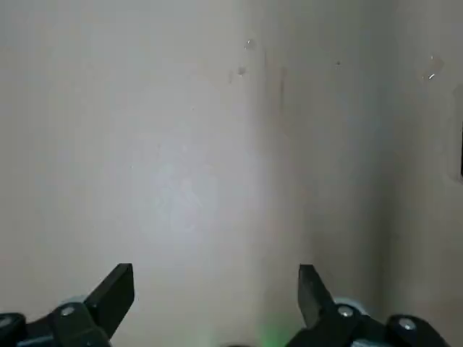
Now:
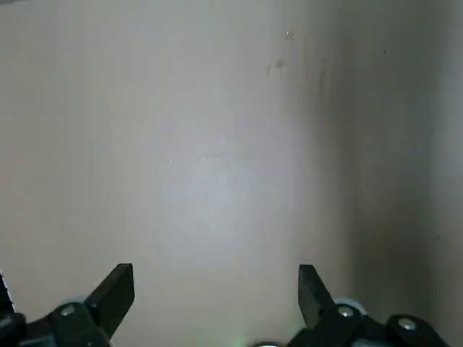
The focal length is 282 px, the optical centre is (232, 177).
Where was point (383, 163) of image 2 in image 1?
[340, 167]
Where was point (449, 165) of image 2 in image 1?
[397, 168]
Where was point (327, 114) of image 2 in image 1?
[287, 120]
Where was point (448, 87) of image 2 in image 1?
[394, 96]
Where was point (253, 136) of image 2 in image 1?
[217, 141]
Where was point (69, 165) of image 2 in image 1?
[25, 171]
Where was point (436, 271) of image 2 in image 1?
[389, 266]
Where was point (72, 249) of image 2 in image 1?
[28, 260]
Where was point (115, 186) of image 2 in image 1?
[75, 192]
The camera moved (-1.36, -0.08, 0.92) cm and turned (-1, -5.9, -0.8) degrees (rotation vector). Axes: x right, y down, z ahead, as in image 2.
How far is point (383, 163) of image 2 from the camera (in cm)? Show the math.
Match in image 1: (340, 167)
Lens distortion: small
Without the rotation = (340, 167) rotated by (1, 5.9, 0.8) degrees = (375, 163)
Parallax in x = 375 - 383 = -8 px, too small to triangulate
Estimated depth ≈ 54.1 cm
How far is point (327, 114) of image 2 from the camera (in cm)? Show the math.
Match in image 1: (287, 120)
Lens distortion: small
Without the rotation = (287, 120) rotated by (1, 5.9, 0.8) degrees = (319, 114)
Parallax in x = 319 - 327 = -8 px, too small to triangulate
Estimated depth ≈ 53.3 cm
